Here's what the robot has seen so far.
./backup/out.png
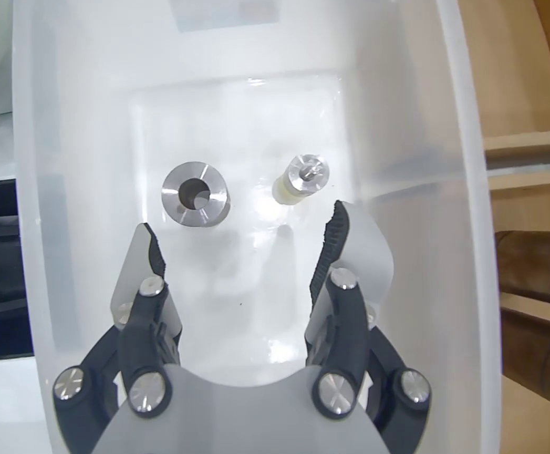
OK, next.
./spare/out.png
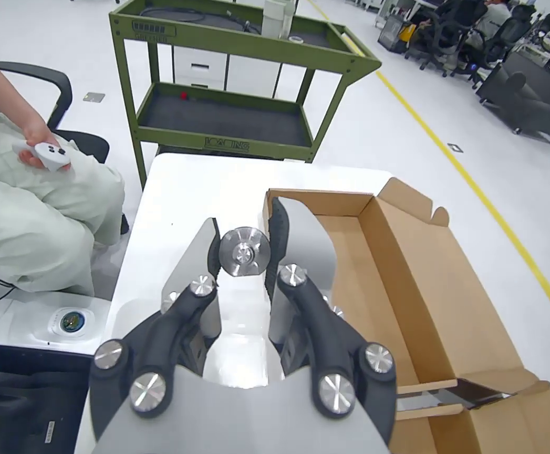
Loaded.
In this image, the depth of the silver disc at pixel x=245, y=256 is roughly 11 cm.
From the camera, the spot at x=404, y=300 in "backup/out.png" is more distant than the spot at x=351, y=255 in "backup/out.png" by 7 cm.
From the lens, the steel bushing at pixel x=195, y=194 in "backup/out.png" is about 15 cm away.
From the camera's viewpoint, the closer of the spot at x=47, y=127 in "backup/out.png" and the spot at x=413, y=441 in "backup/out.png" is the spot at x=413, y=441 in "backup/out.png".
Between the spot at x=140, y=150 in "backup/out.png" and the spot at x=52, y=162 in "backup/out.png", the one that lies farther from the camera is the spot at x=140, y=150 in "backup/out.png".
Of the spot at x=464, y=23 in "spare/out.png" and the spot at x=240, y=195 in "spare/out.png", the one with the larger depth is the spot at x=464, y=23 in "spare/out.png".
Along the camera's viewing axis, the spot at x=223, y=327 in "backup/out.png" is 20 cm out.
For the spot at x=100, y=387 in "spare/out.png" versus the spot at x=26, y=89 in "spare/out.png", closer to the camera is the spot at x=100, y=387 in "spare/out.png".
